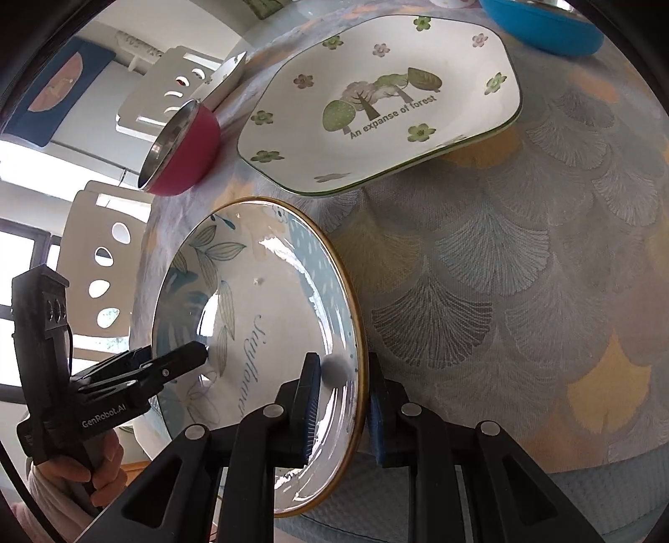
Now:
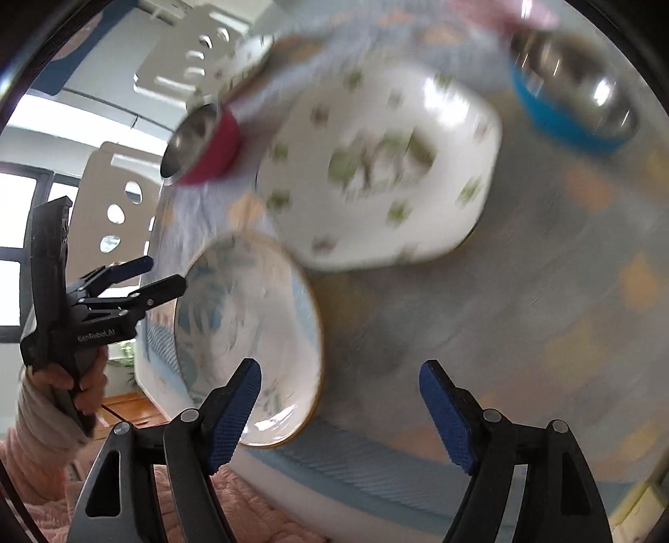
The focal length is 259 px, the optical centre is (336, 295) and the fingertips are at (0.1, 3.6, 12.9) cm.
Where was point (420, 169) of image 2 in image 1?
[429, 92]
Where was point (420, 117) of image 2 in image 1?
[412, 56]
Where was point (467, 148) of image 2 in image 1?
[473, 58]
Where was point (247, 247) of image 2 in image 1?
[230, 221]
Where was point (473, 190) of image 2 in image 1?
[496, 83]
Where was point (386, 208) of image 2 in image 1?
[402, 133]
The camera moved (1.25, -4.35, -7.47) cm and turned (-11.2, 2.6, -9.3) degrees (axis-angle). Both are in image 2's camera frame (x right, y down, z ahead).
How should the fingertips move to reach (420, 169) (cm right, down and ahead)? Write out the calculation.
Match in image 1: (429, 92)
Lens distortion: too large to triangulate
Depth by eye ~ 16.9 cm
Right of the camera ~ 6.2 cm
Down from the camera ~ -9.4 cm
From the fingertips = (right, down, depth) - fingertips = (6.2, -9.4, 16.9) - (0.1, 3.6, 12.9) = (6.1, -13.0, 4.0) cm
Between the fingers? no
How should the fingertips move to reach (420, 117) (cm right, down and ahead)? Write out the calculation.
Match in image 1: (412, 56)
Lens distortion: too large to triangulate
Depth by eye ~ 16.9 cm
Right of the camera ~ 7.0 cm
Down from the camera ~ -14.7 cm
From the fingertips = (right, down, depth) - fingertips = (7.0, -14.7, 16.9) - (0.1, 3.6, 12.9) = (6.9, -18.3, 4.0) cm
Between the fingers? no
